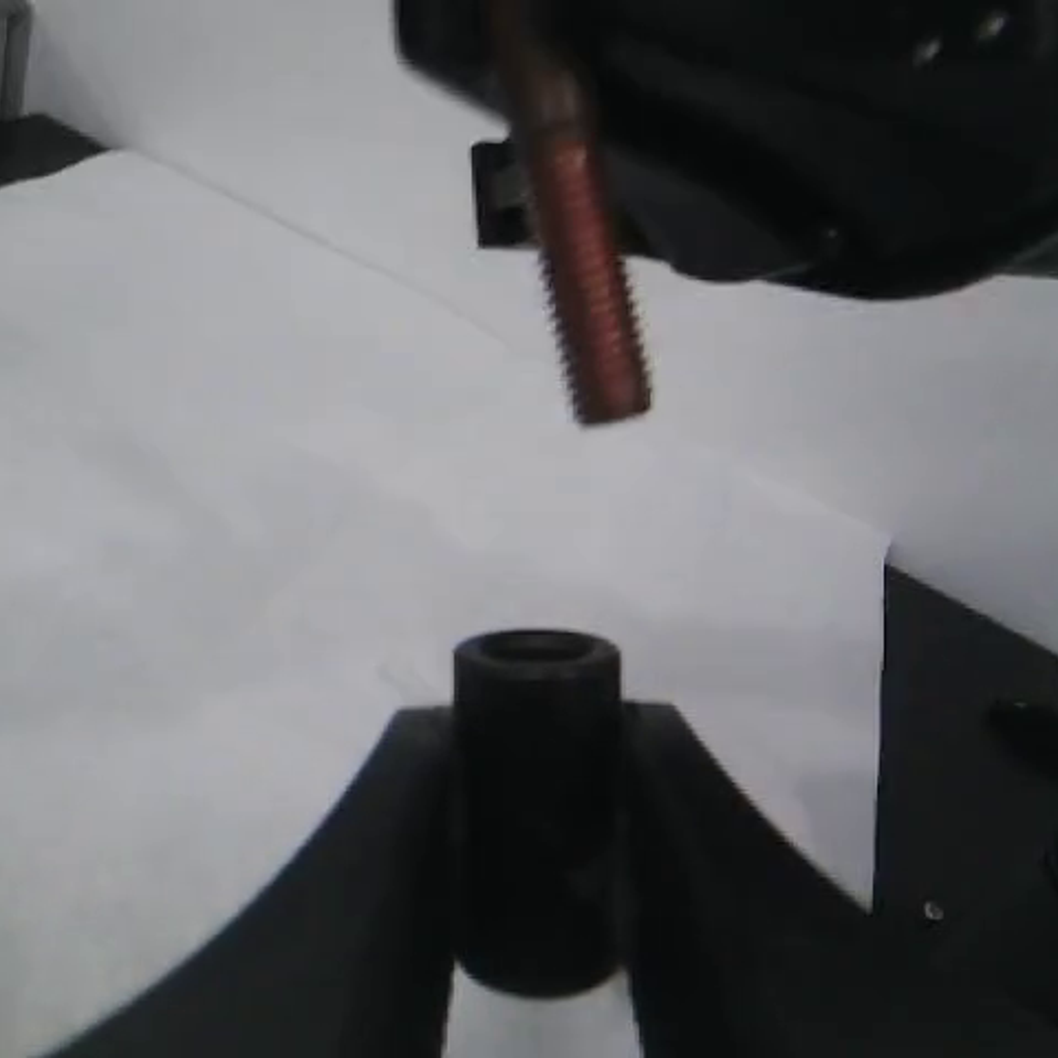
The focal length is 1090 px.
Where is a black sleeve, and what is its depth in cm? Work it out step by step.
Location: (536, 814)
Opposite edges: (538, 629), (538, 997)
Span in the image = 997 - 629 = 368 px
Real span ≈ 3.7 cm
Depth = focal length * real span / span in the image = 1090 * 3.7 / 368 = 11.0 cm
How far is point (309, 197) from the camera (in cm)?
69.2
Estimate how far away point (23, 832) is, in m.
0.354
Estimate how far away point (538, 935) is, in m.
0.107
